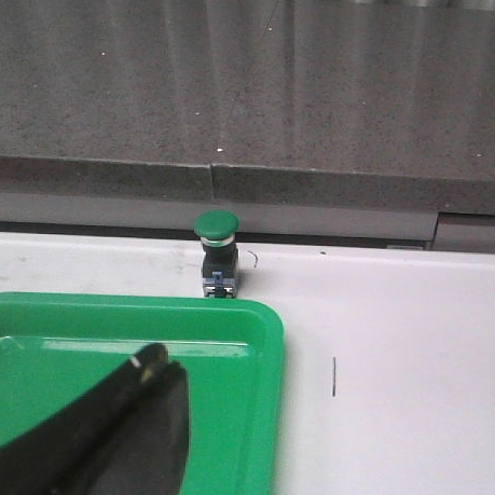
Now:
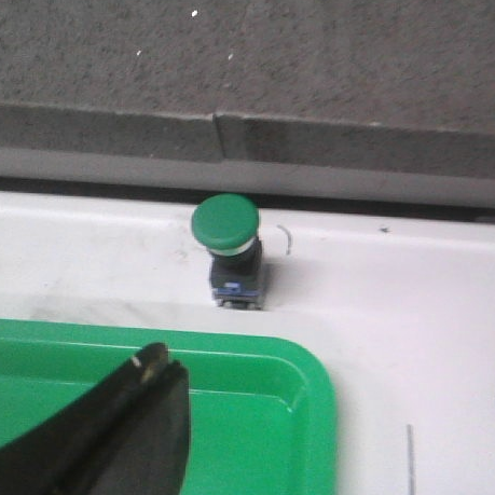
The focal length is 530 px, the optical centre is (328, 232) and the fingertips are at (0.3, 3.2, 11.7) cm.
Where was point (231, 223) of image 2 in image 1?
[219, 224]
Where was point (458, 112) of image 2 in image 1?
[367, 164]
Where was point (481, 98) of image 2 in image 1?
[381, 157]
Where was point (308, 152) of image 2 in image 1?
[271, 191]
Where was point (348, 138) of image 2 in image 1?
[297, 180]
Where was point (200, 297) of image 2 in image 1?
[191, 293]
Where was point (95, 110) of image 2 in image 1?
[133, 162]
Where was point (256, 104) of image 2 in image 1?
[238, 159]
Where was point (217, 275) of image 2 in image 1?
[206, 265]
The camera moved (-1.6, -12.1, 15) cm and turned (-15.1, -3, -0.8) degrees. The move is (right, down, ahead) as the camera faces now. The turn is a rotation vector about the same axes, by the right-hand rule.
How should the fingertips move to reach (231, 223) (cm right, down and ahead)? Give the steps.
Same point in image 1: (219, 224)
Lens distortion: small
Corrected for the turn = (219, 224) rotated by (15.1, 3, 0.8) degrees = (245, 80)
Parallax in y = 80 − 223 = -143 px
Pixels from centre = 80 − 232 = -152 px
Depth = (focal length × move down − pixels from centre × move ahead) ÷ parallax = (530 × (-12.1) − (-152) × 15) ÷ (-143) = (-6413 − (-2280)) ÷ (-143) = -4133 ÷ (-143) = 28.9 cm
Right of the camera = (x − centre x) × depth ÷ focal length = (231 − 328) × 28.9 ÷ 530 = -5.3 cm
Down from the camera = (y − centre y) × depth ÷ focal length = (223 − 232) × 28.9 ÷ 530 = -0.5 cm
From the fingertips = (right, down, depth) − fingertips = (-5.3, -0.5, 28.9) − (0.3, 3.2, 11.7) = (-5.6, -3.7, 17.2) cm
Between the fingers? no
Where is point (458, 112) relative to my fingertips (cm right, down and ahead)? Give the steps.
Same point in image 1: (367, 164)
Lens distortion: small
Corrected for the turn = (367, 164) rotated by (15.1, 3, 0.8) degrees = (401, 13)
Parallax in y = 13 − 112 = -99 px
Pixels from centre = 13 − 232 = -219 px
Depth = (focal length × move down − pixels from centre × move ahead) ÷ parallax = (530 × (-12.1) − (-219) × 15) ÷ (-99) = (-6413 − (-3285)) ÷ (-99) = -3128 ÷ (-99) = 31.6 cm
Right of the camera = (x − centre x) × depth ÷ focal length = (458 − 328) × 31.6 ÷ 530 = 7.8 cm
Down from the camera = (y − centre y) × depth ÷ focal length = (112 − 232) × 31.6 ÷ 530 = -7.2 cm
From the fingertips = (right, down, depth) − fingertips = (7.8, -7.2, 31.6) − (0.3, 3.2, 11.7) = (7.5, -10.4, 19.9) cm
Between the fingers? no
